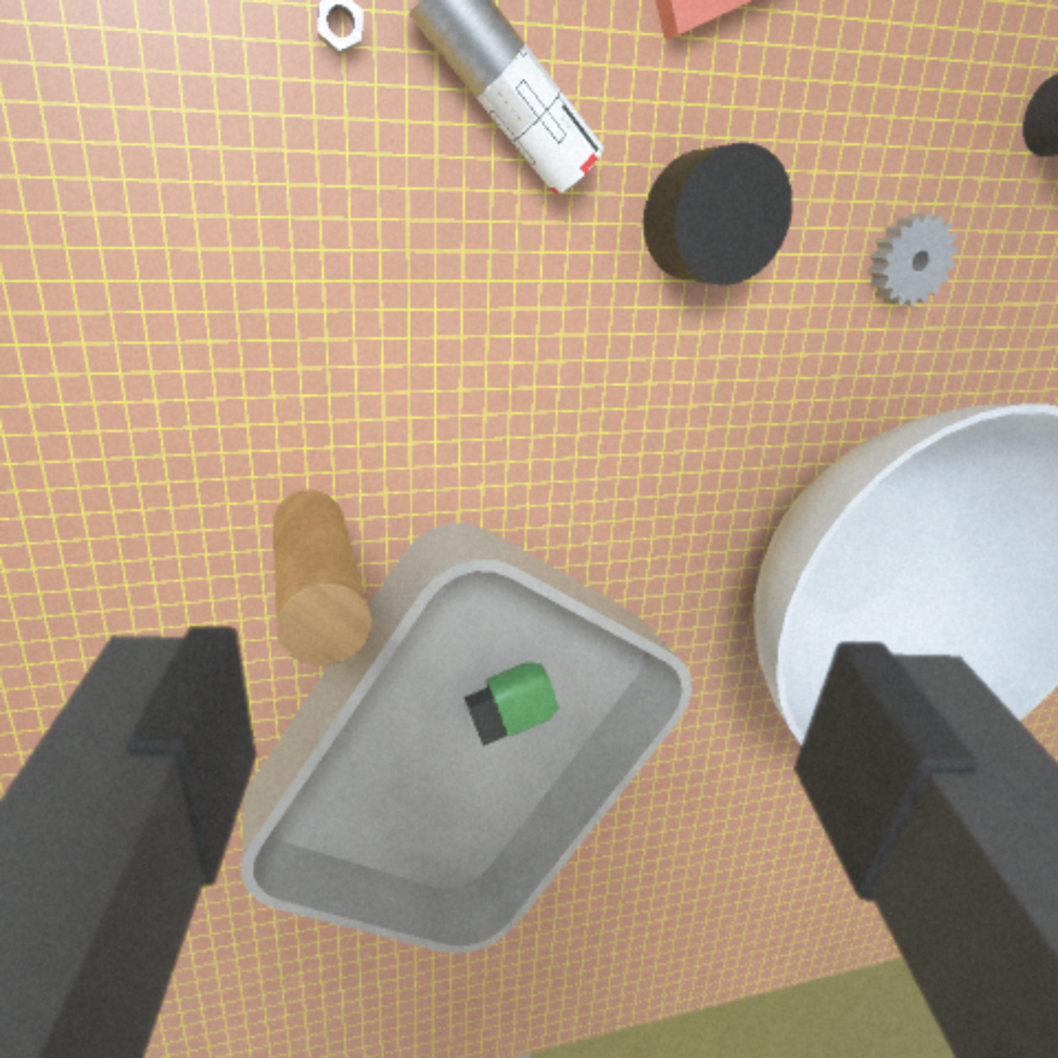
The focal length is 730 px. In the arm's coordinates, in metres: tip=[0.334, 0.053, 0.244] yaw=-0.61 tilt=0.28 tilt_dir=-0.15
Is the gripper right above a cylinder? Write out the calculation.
Cylinder: pixel (316, 583)
Spot straight below the gripper: (354, 386)
Gap right in the image ~ -0.021 m
Gap up in the image ~ -0.039 m
Image right, in the arm's axes = (cos(yaw), sin(yaw)) = (cos(-0.61), sin(-0.61)) = (0.820, -0.573)
Image up, in the arm's axes = (-sin(yaw), cos(yaw)) = (0.573, 0.820)
Move = gap right * image right + gap up * image up = -0.021 * (0.820, -0.573) + (-0.039) * (0.573, 0.820) = (-0.040, -0.020) m
Goal = tip + move = (0.334, 0.053) + (-0.040, -0.020) = (0.294, 0.033) m
Distance to move = sqrt((-0.040)**2 + (-0.020)**2) = 0.045 m
Lined up (within 0.02 m)? 0.045 >= 0.02, so no
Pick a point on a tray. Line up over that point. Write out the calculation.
Tray: pixel (422, 768)
Spot straight below the gripper: (354, 386)
Gap right in the image ~ 0.025 m
Gap up in the image ~ -0.177 m
Image right, in the arm's axes = (cos(yaw), sin(yaw)) = (cos(-0.61), sin(-0.61)) = (0.820, -0.573)
Image up, in the arm's axes = (-sin(yaw), cos(yaw)) = (0.573, 0.820)
Move = gap right * image right + gap up * image up = 0.025 * (0.820, -0.573) + (-0.177) * (0.573, 0.820) = (-0.081, -0.159) m
Goal = tip + move = (0.334, 0.053) + (-0.081, -0.159) = (0.253, -0.106) m
Distance to move = sqrt((-0.081)**2 + (-0.159)**2) = 0.178 m
Lined up before the move (within 0.02 m)? 0.178 >= 0.02, so no
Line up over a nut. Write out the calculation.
Nut: pixel (329, 36)
Spot straight below the gripper: (354, 386)
Gap right in the image ~ -0.005 m
Gap up in the image ~ 0.106 m
Image right, in the arm's axes = (cos(yaw), sin(yaw)) = (cos(-0.61), sin(-0.61)) = (0.820, -0.573)
Image up, in the arm's axes = (-sin(yaw), cos(yaw)) = (0.573, 0.820)
Move = gap right * image right + gap up * image up = -0.005 * (0.820, -0.573) + 0.106 * (0.573, 0.820) = (0.057, 0.090) m
Goal = tip + move = (0.334, 0.053) + (0.057, 0.090) = (0.391, 0.143) m
Distance to move = sqrt(0.057**2 + 0.090**2) = 0.107 m
Lined up before the move (within 0.02 m)? 0.107 >= 0.02, so no
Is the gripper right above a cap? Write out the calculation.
Cap: pixel (719, 214)
Spot straight below the gripper: (354, 386)
Gap right in the image ~ 0.125 m
Gap up in the image ~ 0.060 m
Image right, in the arm's axes = (cos(yaw), sin(yaw)) = (cos(-0.61), sin(-0.61)) = (0.820, -0.573)
Image up, in the arm's axes = (-sin(yaw), cos(yaw)) = (0.573, 0.820)
Move = gap right * image right + gap up * image up = 0.125 * (0.820, -0.573) + 0.060 * (0.573, 0.820) = (0.137, -0.022) m
Goal = tip + move = (0.334, 0.053) + (0.137, -0.022) = (0.471, 0.031) m
Distance to move = sqrt(0.137**2 + (-0.022)**2) = 0.139 m
Lined up (within 0.02 m)? 0.139 >= 0.02, so no
